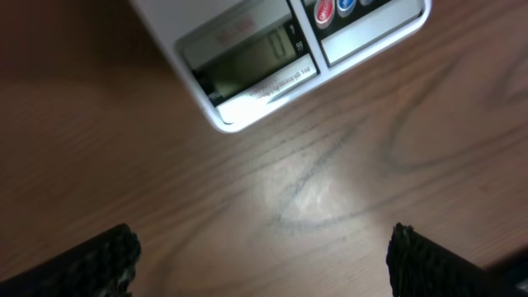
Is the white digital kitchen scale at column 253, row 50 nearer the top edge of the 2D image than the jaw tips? Yes.
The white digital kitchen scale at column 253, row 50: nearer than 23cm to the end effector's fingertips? Yes.
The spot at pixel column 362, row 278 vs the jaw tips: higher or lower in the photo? Lower.
